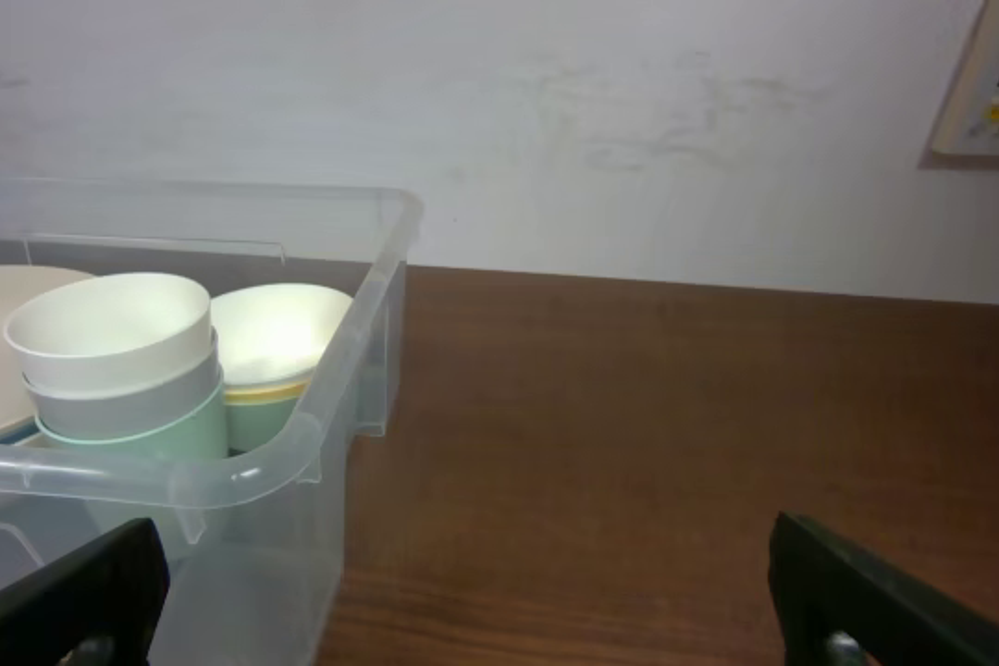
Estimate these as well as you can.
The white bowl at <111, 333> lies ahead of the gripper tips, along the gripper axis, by 16.7 cm.
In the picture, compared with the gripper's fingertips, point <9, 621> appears lower.
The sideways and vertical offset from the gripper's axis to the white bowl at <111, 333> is 15.2 cm left and 4.0 cm down.
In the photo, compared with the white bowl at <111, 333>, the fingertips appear lower.
